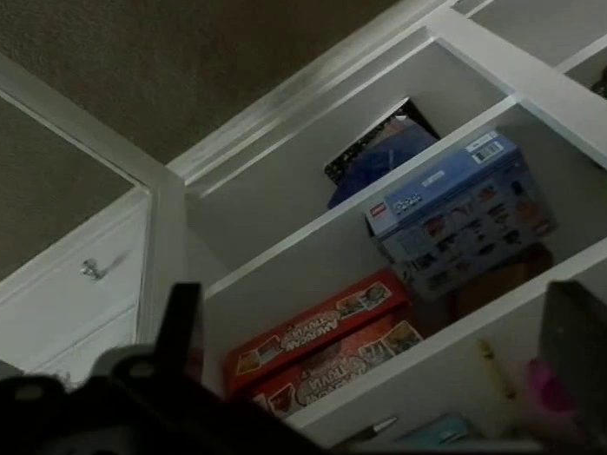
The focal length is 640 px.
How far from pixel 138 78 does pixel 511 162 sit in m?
0.709

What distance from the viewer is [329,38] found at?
118.5 centimetres

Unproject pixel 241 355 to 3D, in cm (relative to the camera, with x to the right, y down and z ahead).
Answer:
(-8.9, 18.3, 90.7)

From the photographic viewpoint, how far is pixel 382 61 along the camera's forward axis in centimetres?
108.8

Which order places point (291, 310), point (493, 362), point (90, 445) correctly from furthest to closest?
point (291, 310) → point (493, 362) → point (90, 445)

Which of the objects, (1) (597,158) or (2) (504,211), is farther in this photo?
(2) (504,211)

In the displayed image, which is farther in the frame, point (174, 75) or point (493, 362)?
point (174, 75)

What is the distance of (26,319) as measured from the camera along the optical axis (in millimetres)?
1096

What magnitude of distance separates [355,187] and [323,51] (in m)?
0.272

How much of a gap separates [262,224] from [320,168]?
0.152 meters

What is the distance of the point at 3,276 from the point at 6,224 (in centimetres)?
13.0

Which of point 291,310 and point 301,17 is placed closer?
point 291,310

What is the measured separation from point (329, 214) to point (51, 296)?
559 mm

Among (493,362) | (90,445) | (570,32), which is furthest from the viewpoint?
(570,32)

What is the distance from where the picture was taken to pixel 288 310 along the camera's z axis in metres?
0.900

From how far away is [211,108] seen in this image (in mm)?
1219

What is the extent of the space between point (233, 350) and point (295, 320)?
0.105 m

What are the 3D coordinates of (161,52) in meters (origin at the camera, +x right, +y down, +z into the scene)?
(-0.261, -0.320, 1.144)

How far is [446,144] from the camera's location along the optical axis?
0.816 metres

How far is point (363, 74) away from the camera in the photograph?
3.587 ft

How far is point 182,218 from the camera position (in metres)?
1.058

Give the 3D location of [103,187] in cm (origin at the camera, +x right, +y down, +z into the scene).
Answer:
(-40.1, -8.1, 124.8)

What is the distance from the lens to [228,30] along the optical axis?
3.757 ft
